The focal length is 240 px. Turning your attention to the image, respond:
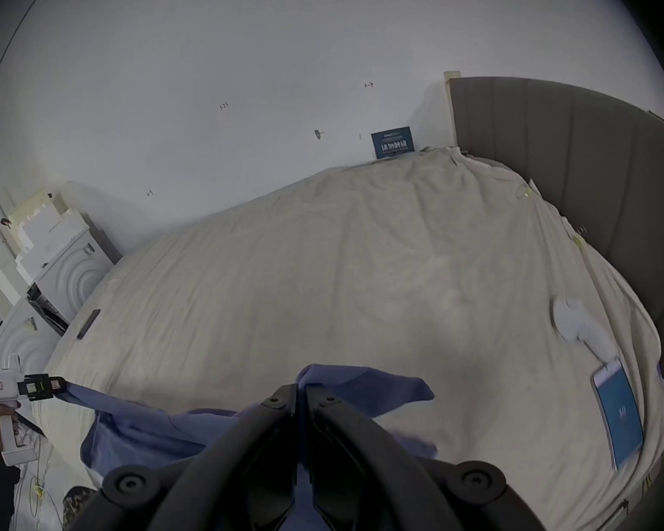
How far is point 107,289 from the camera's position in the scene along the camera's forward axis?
2.759 feet

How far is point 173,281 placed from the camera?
64.2 centimetres

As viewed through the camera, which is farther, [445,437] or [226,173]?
[226,173]

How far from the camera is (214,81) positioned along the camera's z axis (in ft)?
2.522

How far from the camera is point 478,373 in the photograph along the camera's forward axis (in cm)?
24.8

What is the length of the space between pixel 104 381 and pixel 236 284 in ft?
1.533

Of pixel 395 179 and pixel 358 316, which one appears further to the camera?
pixel 395 179

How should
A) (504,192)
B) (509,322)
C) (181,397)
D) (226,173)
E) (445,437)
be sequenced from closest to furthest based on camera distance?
(445,437), (509,322), (181,397), (504,192), (226,173)

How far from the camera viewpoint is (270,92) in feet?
2.733

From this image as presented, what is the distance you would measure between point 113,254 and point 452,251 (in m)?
1.992

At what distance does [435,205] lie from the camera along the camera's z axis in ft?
1.752

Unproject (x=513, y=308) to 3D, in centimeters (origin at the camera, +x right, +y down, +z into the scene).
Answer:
(27.1, 5.7, 28.8)

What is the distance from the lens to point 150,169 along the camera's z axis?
985 millimetres

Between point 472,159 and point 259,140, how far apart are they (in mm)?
868

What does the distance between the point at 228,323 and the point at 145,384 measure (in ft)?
0.785

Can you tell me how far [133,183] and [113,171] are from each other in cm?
18.4

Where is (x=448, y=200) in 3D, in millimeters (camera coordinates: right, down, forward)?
(287, -161, 537)

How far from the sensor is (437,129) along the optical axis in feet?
3.045

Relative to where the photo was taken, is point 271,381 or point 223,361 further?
point 223,361

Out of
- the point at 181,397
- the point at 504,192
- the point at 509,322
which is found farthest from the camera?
the point at 504,192

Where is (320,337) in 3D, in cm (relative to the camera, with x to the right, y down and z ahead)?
(-1.7, 11.2, 36.2)

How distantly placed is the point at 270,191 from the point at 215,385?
0.977 meters

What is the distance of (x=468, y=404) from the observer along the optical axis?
0.224m
